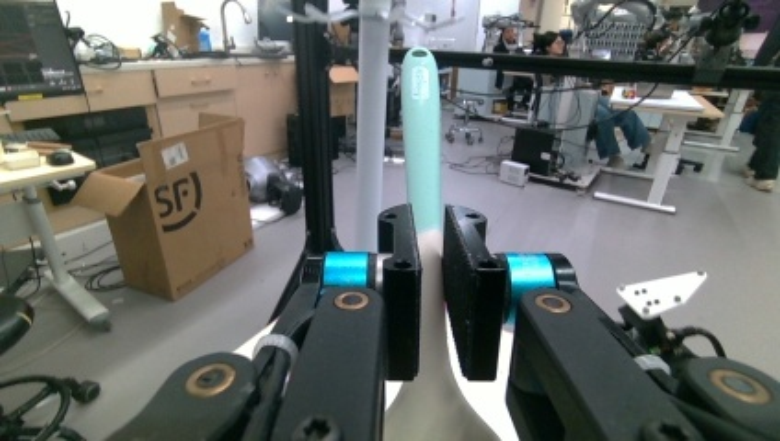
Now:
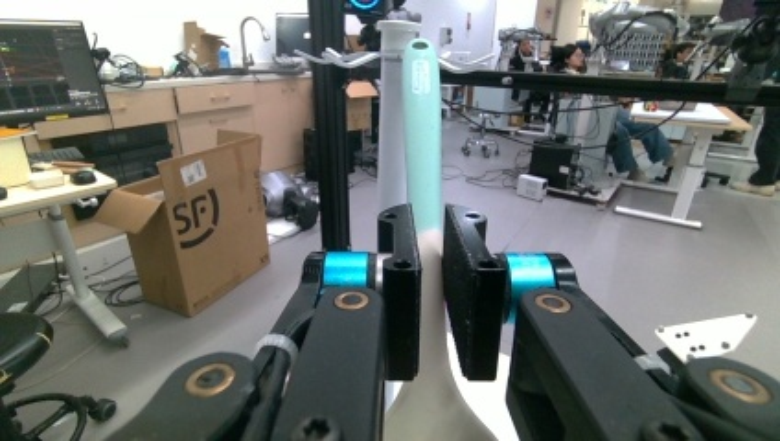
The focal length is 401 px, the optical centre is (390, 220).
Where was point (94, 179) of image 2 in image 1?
[72, 160]
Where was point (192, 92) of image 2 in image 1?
[171, 75]
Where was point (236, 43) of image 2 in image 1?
[216, 25]
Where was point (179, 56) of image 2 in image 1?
[157, 37]
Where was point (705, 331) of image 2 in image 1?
[660, 287]
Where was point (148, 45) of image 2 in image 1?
[124, 25]
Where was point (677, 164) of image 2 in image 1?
[654, 151]
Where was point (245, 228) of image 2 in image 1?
[228, 213]
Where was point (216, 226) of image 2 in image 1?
[198, 210]
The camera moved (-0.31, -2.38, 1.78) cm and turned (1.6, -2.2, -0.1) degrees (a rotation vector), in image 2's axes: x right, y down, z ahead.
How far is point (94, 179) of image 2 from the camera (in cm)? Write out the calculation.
In image 1: (72, 160)
Lens distortion: small
With the camera's turn undone = (72, 160) rotated by (-1.6, 2.2, 0.1) degrees = (98, 172)
Disparity in y = 172 - 179 = -7 px, too small to triangulate
Estimated depth: about 129.4 cm
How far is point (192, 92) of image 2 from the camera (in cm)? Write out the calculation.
In image 1: (171, 75)
Lens distortion: small
With the camera's turn undone = (171, 75) rotated by (-1.6, 2.2, 0.1) degrees = (193, 90)
Disparity in y = 90 - 92 = -2 px, too small to triangulate
Estimated depth: about 254.4 cm
